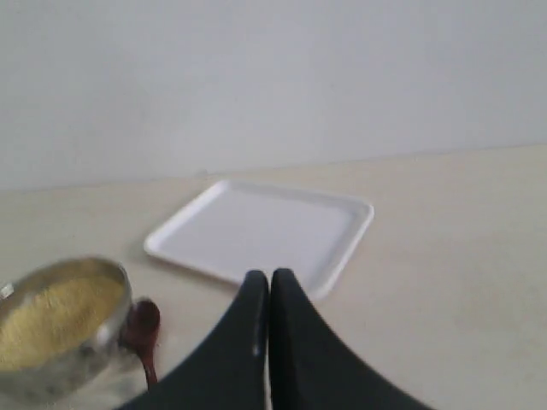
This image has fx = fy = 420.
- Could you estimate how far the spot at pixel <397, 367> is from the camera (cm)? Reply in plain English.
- Approximately 35.5 cm.
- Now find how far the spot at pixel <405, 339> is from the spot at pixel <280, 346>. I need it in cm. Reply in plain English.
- Roughly 33.1 cm.
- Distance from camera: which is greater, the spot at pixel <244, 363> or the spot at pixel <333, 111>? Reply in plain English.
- The spot at pixel <333, 111> is more distant.
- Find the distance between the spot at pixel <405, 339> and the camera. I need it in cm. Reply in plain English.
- 37.7 cm or so.
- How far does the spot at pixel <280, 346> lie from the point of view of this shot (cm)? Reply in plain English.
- 8.6 cm or so.
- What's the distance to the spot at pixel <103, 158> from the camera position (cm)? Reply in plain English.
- The spot at pixel <103, 158> sits about 73.4 cm away.
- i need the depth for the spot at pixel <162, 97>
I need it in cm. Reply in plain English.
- 66.7 cm from the camera.
